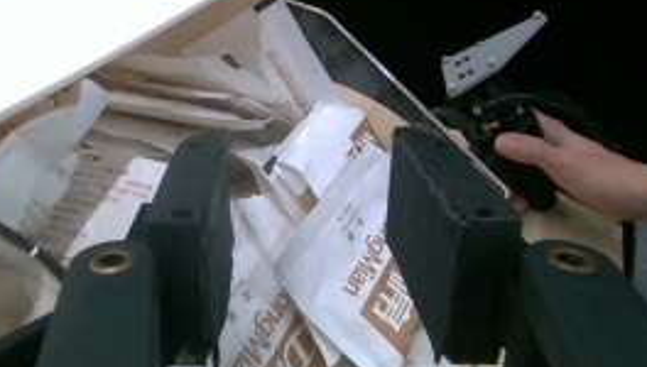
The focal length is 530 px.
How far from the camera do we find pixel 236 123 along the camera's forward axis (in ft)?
0.546

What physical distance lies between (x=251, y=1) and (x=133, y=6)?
0.171 ft

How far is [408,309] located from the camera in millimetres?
159

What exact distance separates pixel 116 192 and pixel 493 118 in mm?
360

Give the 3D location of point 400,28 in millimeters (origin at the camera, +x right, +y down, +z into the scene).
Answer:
(103, -212, 724)

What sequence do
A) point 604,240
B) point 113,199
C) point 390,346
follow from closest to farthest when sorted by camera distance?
point 113,199 < point 390,346 < point 604,240

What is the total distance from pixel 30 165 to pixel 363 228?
96 mm

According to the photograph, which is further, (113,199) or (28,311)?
(113,199)

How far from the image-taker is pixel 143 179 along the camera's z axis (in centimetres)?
13.4

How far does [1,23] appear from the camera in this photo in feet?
0.400

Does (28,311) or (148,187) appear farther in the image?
(148,187)

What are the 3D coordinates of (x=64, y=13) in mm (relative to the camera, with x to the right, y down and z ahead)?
(-69, -45, 131)

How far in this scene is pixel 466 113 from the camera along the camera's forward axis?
446 millimetres

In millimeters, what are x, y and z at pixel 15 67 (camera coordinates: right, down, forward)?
(-69, -26, 110)

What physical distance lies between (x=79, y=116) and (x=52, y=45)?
0.73 inches

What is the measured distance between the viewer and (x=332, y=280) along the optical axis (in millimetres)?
152

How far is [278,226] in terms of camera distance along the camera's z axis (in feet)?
0.514

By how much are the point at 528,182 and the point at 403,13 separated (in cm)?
32.7

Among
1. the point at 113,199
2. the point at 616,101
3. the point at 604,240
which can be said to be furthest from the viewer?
the point at 616,101

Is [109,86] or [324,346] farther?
[109,86]

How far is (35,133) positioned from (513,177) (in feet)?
1.436

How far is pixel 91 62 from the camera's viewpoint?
0.117 m

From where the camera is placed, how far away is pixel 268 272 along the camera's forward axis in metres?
0.145
